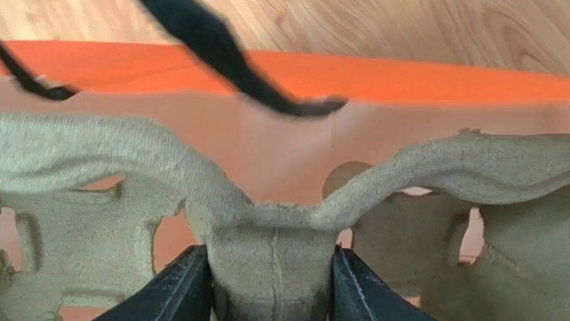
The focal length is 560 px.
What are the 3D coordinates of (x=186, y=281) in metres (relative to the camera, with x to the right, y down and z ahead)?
(-0.020, 0.025, 0.113)

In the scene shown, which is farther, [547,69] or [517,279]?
[547,69]

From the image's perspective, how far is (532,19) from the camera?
1.254 feet

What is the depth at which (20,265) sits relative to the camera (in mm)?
152

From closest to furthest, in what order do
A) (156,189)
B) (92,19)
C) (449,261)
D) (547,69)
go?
(156,189), (449,261), (547,69), (92,19)

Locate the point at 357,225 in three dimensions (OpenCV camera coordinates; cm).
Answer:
(2.0, 1.8, 15.1)

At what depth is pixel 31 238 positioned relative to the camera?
0.476ft

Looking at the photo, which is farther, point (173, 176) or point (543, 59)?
point (543, 59)

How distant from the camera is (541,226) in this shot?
0.151 metres

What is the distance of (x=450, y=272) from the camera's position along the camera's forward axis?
0.162 m

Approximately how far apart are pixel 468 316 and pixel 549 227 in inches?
1.41

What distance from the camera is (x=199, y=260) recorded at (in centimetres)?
12.8

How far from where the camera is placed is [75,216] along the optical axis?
144mm

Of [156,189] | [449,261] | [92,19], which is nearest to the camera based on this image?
[156,189]

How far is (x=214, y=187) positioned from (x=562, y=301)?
0.101 m

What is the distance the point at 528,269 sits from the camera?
6.13 inches

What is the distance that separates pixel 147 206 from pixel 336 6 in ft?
1.043

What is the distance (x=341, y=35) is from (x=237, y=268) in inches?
12.79

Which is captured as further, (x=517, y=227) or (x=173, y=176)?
(x=517, y=227)

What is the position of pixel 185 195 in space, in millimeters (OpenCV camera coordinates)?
(-22, 8, 123)

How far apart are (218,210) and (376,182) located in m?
0.034

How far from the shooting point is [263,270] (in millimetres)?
120

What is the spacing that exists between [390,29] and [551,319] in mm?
292
